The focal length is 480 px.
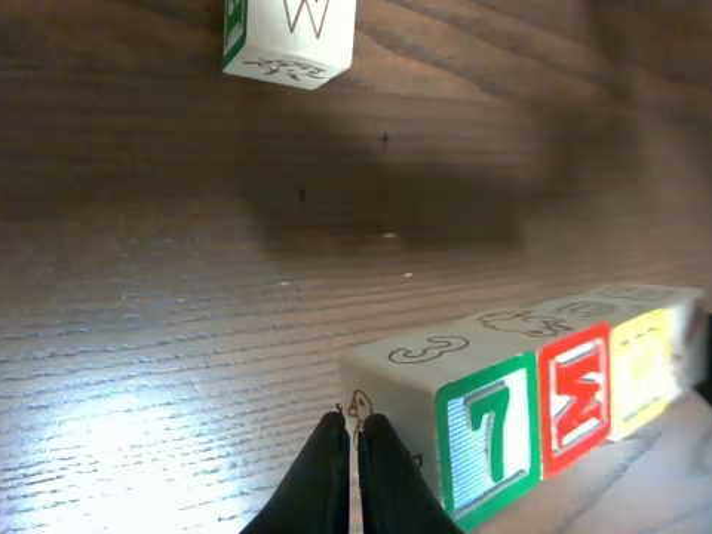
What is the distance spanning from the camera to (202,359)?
0.512 ft

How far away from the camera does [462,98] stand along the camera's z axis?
0.637 ft

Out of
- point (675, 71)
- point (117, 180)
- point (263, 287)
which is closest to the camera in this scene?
point (117, 180)

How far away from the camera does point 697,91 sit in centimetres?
27.2

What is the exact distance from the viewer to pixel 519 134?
21.1 centimetres

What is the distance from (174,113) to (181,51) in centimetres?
1.9

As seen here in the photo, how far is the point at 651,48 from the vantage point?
0.248 metres

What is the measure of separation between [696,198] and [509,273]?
6.09 inches

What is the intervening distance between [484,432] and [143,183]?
116mm

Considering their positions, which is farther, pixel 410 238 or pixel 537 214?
pixel 537 214

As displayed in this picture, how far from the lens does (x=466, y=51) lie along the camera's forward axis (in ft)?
0.633

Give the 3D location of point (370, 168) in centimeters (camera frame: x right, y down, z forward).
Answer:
(0.5, -3.6, 17.8)

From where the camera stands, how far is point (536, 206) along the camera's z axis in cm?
22.0

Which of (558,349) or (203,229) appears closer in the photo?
(558,349)

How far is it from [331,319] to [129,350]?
6.8 cm

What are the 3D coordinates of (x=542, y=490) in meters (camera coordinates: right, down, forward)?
(0.095, 0.115, 0.245)

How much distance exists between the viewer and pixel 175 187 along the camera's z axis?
0.481 feet

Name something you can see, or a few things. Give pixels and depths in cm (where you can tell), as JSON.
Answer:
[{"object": "white block", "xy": [687, 349]}, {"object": "red block", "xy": [576, 401]}, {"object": "yellow-orange block", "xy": [643, 377]}, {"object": "green block", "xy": [473, 430], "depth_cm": 8.7}]
